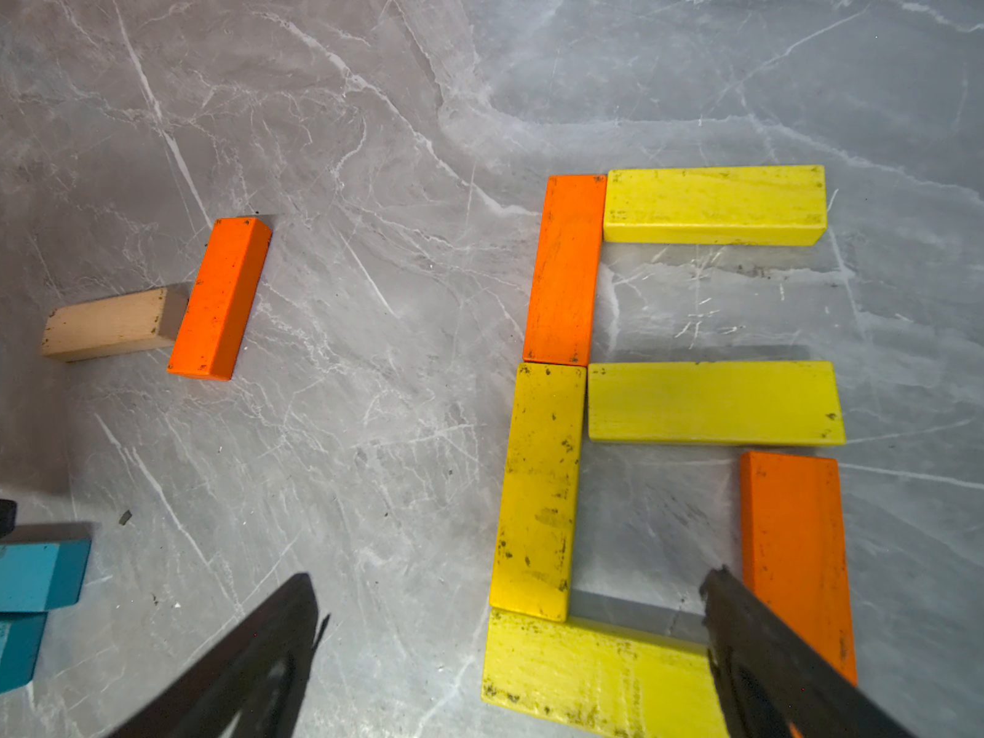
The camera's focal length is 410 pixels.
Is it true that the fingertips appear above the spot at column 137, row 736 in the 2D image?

yes

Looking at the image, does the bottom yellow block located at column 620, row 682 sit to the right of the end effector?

yes

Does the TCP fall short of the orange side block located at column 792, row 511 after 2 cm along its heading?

yes

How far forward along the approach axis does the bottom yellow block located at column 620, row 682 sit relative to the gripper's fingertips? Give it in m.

0.019 m

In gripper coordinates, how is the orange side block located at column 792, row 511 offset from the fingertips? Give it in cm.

9.7 cm to the right, 2.1 cm down and 4.6 cm forward

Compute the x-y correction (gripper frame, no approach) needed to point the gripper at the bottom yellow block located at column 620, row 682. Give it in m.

0.037 m to the right and 0.067 m down

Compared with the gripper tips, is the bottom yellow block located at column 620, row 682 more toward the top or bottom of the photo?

bottom

